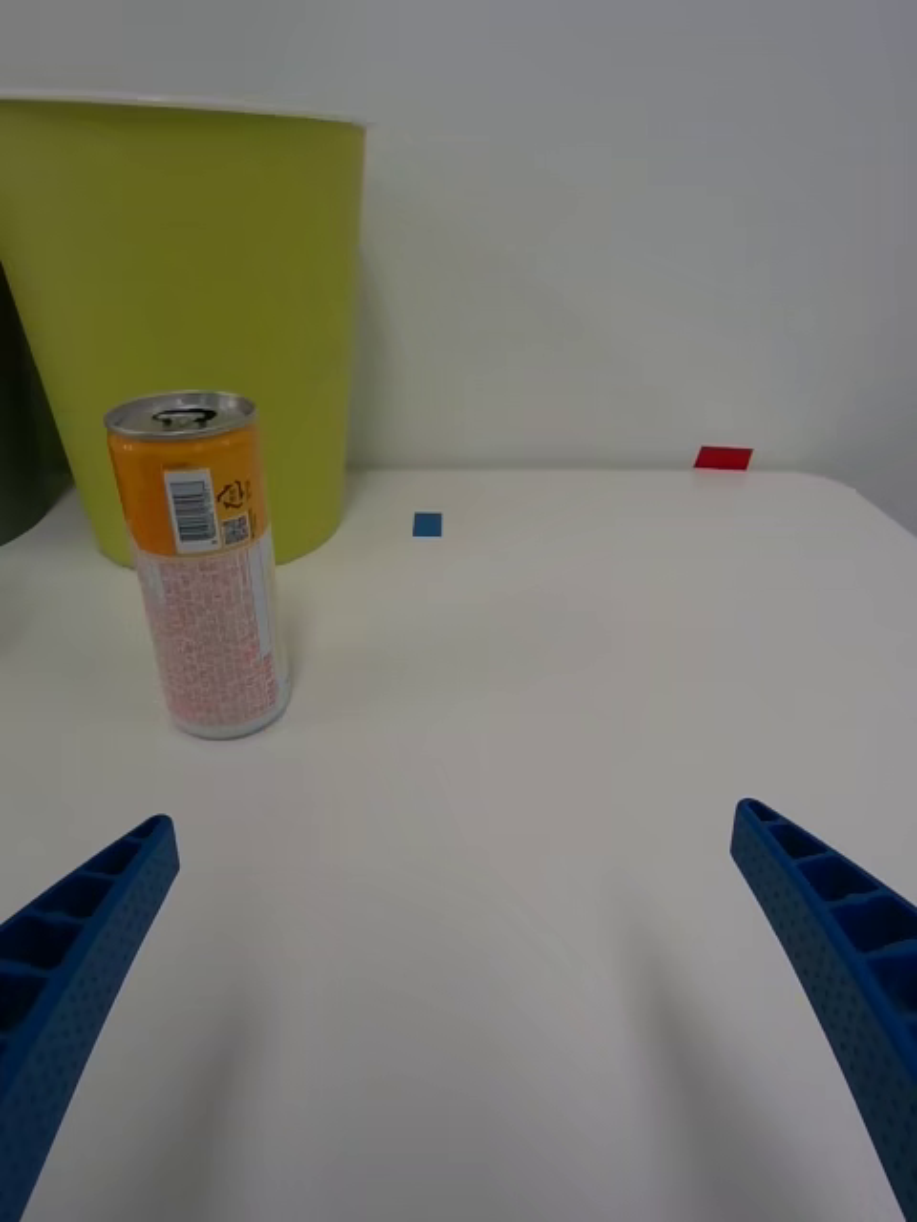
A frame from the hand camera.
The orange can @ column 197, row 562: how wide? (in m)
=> 0.050 m
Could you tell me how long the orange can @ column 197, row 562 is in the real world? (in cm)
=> My estimate is 13.9 cm.
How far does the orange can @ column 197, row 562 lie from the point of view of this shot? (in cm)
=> Depth: 26.8 cm.
